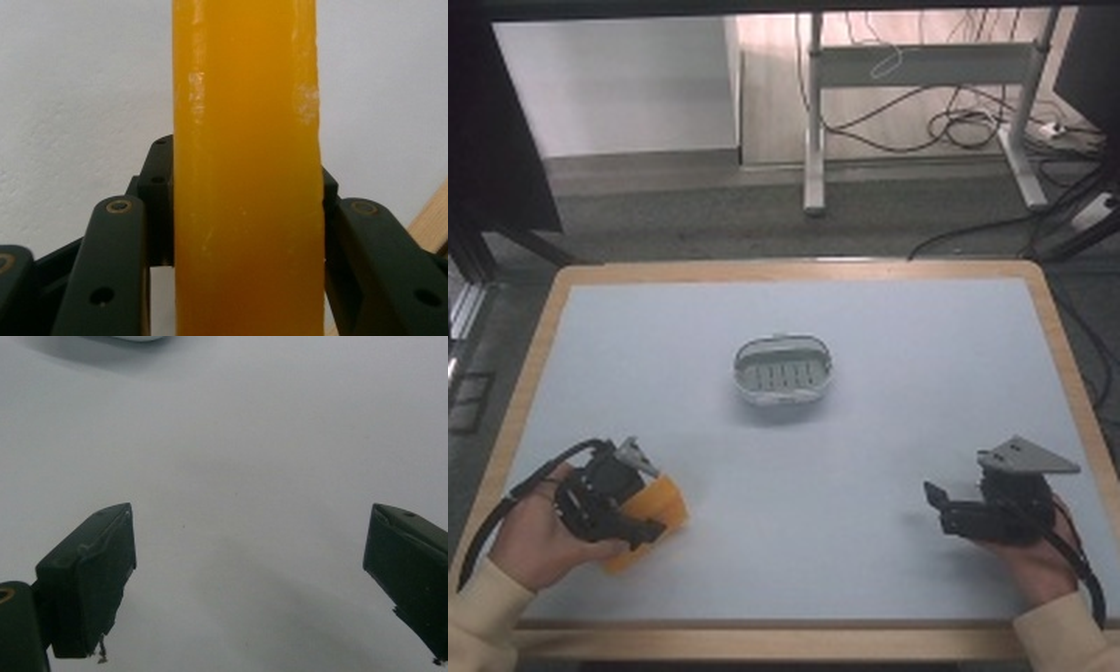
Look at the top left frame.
<question>What depth would a depth sensor at the camera report for the orange slab at pixel 245,168?</question>
<answer>Depth: 7.2cm.</answer>
<question>how far is the orange slab at pixel 245,168 from pixel 300,76 in real life</question>
<answer>Roughly 2.6cm.</answer>
<question>Give the 3D distance separating pixel 125,237 and pixel 81,15.</question>
<answer>That's roughly 12.3cm.</answer>
<question>Estimate the camera's range to pixel 236,140.</question>
<answer>I'd estimate 7.2cm.</answer>
<question>Tell me the distance between the camera and pixel 220,227.</question>
<answer>Maybe 7.1cm.</answer>
<question>At what distance from the camera does pixel 125,237 appear?</question>
<answer>Approximately 6.5cm.</answer>
